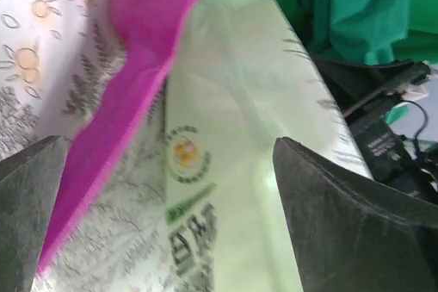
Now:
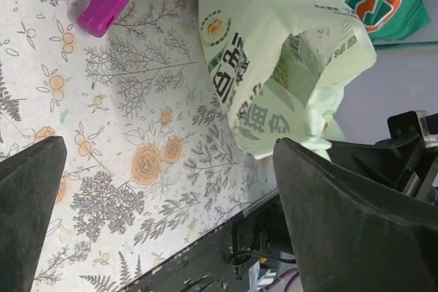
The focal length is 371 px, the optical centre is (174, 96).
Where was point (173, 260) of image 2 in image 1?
out of view
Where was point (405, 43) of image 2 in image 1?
hidden
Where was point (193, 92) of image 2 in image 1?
[166, 249]
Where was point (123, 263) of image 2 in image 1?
out of view
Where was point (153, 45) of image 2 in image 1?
[121, 212]
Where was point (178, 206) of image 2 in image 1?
out of view
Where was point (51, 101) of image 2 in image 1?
out of view
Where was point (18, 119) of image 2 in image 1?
out of view
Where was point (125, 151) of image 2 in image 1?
out of view
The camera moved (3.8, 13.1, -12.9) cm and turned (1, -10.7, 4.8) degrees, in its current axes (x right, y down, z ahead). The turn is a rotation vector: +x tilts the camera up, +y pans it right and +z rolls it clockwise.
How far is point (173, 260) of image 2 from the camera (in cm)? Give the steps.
Same point in image 1: out of view, so can't triangulate
Depth by eye ≈ 39.8 cm
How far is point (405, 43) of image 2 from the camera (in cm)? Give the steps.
Same point in image 1: hidden, so can't triangulate
Depth by eye ≈ 68.1 cm
